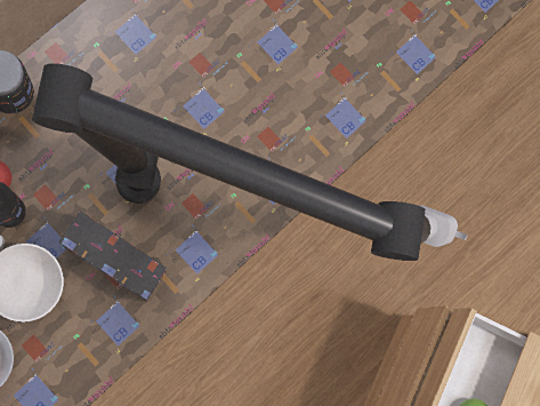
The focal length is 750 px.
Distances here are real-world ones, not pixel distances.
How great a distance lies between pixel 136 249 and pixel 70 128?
38.8cm

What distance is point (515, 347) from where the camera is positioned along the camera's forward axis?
1719mm

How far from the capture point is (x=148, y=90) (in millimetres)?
1406

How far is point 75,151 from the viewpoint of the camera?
53.76 inches

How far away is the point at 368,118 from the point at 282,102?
0.167m

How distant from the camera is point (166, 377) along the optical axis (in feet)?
6.505

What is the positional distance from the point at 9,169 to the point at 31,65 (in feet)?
0.685

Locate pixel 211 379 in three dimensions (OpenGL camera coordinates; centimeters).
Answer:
(-15.6, -47.0, -200.2)

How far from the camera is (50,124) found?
35.82 inches

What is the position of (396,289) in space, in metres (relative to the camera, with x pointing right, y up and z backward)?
(0.348, -0.240, -2.124)

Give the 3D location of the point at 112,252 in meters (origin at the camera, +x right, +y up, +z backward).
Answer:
(-0.266, -0.083, -1.257)

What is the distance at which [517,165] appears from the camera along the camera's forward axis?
2.240 m

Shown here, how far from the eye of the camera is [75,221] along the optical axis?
4.116 feet

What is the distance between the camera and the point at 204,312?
2.027 m

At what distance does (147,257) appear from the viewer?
1265 mm
